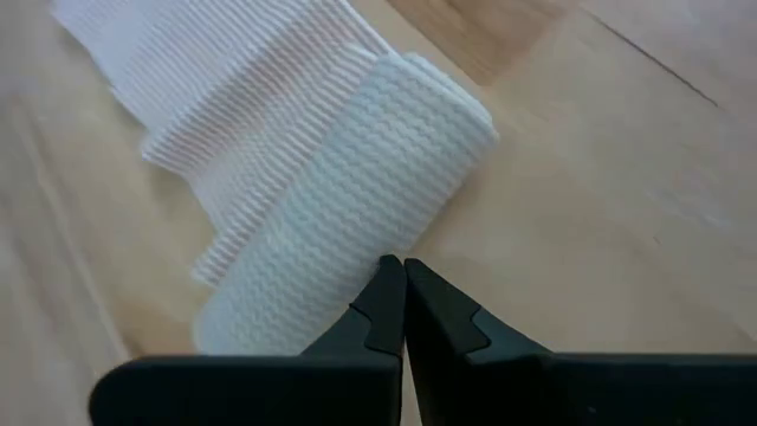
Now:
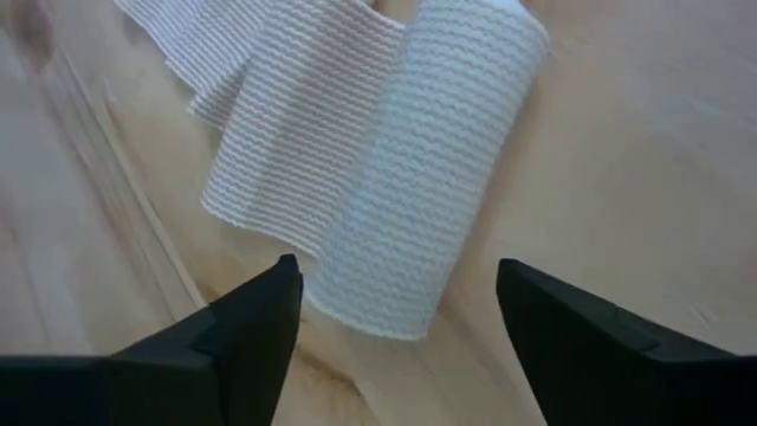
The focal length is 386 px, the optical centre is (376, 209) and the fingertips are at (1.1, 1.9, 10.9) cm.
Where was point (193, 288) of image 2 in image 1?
[119, 342]
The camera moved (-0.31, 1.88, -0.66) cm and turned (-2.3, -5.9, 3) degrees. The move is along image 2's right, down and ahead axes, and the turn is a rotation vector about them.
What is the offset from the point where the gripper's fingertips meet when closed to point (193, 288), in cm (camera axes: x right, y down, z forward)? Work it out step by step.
Match in image 1: (119, 342)
Lens distortion: small
Corrected for the turn = (119, 342) rotated by (2.3, 5.9, -3) degrees = (182, 329)
Parallax in y = 329 - 288 = 41 px
Pixels from centre = 329 - 209 = 120 px
Depth = (focal length * move down - pixels from centre * move ahead) / parallax = (386 * 1.88 - 120 * (-0.66)) / 41 = (725.68 - (-79.2)) / 41 = 804.88 / 41 = 19.6 cm
Right of the camera = (x - centre x) * depth / focal length = (193 - 376) * 19.6 / 386 = -9.3 cm
Down from the camera = (y - centre y) * depth / focal length = (288 - 209) * 19.6 / 386 = 4.0 cm
From the fingertips = (right, down, depth) - fingertips = (-9.3, 4.0, 19.6) - (1.1, 1.9, 10.9) = (-10.4, 2.1, 8.7) cm
Between the fingers? no
